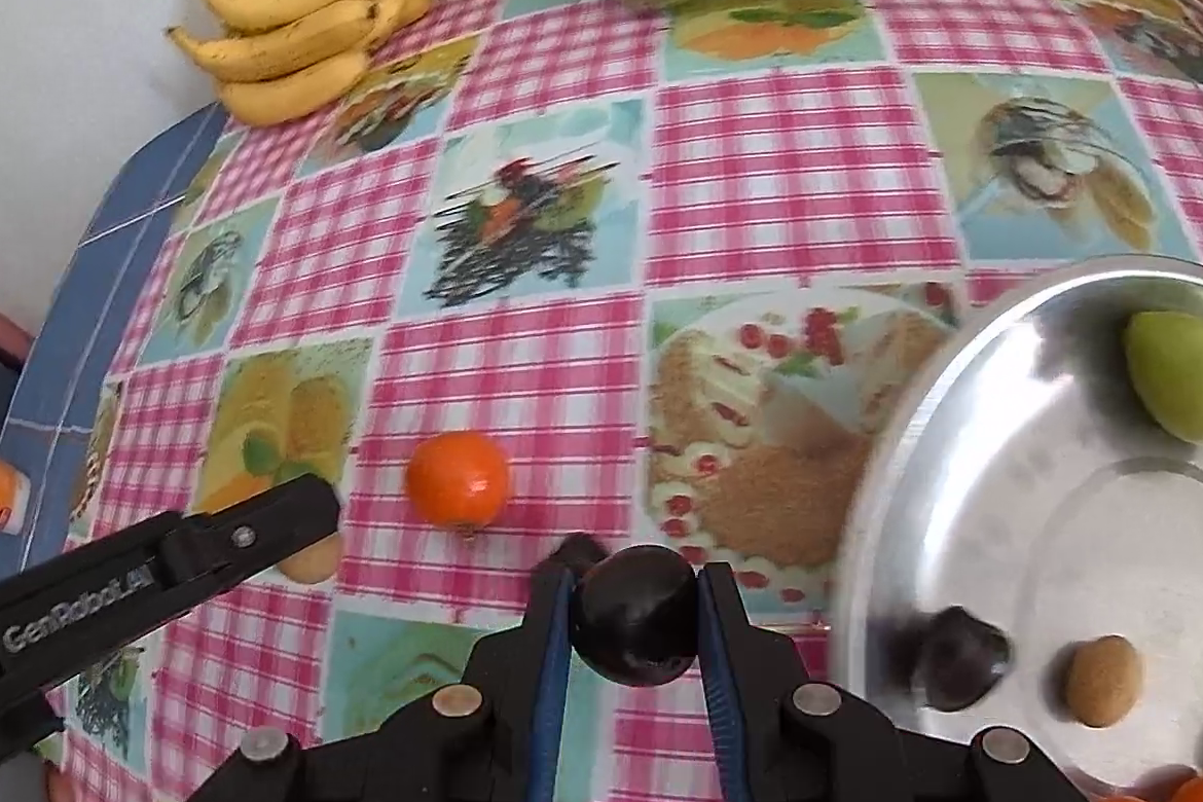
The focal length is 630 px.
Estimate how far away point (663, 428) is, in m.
0.216
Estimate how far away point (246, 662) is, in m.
0.226
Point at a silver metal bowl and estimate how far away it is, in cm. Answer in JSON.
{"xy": [1020, 495], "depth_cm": 17.0}
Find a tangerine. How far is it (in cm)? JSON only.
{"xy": [454, 472], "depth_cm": 19.6}
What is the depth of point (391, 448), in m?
0.246
